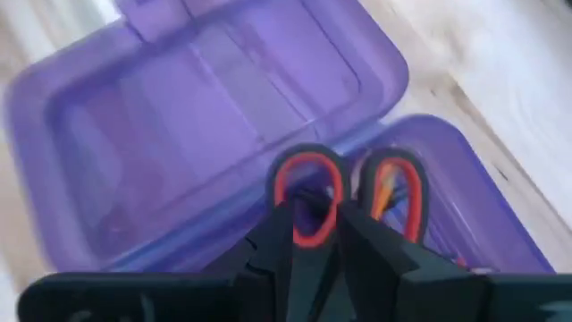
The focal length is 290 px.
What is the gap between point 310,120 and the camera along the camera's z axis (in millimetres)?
185

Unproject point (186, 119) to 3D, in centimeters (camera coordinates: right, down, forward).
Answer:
(-6.8, -2.9, 19.4)

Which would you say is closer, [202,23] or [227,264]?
[227,264]

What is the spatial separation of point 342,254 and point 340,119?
0.108m

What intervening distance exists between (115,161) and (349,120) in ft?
0.509

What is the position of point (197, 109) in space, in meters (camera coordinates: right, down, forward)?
(-0.061, -0.036, 0.194)

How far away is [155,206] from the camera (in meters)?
0.182

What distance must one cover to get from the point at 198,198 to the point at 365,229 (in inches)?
4.99

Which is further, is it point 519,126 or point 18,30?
point 18,30

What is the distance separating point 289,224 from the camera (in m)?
0.086

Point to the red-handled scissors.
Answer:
(344, 193)

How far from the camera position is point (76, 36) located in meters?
0.209

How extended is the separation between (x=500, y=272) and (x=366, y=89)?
0.130 m

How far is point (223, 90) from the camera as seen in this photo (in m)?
0.196

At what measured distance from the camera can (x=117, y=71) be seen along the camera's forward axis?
203 millimetres

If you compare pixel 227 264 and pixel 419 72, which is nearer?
pixel 227 264

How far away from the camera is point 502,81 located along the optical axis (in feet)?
0.629

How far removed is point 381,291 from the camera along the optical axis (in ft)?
0.219
